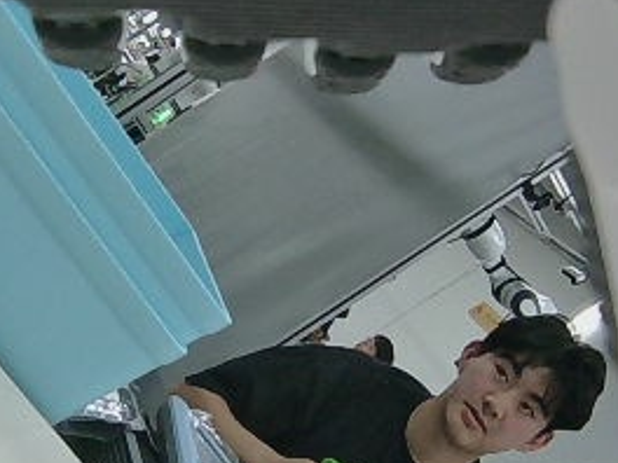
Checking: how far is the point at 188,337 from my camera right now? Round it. roughly 24in
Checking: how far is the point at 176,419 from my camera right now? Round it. roughly 36in
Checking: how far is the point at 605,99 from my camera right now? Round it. roughly 3in
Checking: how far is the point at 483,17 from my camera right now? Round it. roughly 4in
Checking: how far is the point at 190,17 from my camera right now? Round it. roughly 4in
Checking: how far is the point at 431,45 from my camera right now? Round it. roughly 4in
